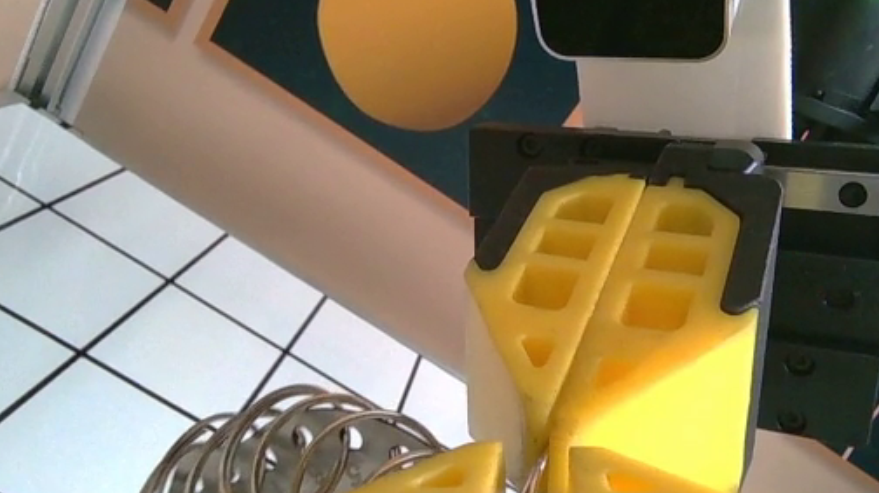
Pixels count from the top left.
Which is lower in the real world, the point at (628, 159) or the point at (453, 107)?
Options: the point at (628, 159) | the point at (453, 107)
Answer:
the point at (453, 107)
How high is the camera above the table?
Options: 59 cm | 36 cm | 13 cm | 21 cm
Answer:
36 cm
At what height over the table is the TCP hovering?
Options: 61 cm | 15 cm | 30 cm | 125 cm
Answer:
30 cm
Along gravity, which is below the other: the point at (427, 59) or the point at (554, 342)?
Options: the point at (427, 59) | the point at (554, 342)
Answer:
the point at (427, 59)
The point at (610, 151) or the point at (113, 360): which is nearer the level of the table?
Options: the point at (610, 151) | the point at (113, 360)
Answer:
the point at (113, 360)
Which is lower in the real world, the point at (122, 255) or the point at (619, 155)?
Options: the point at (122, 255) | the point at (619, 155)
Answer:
the point at (122, 255)
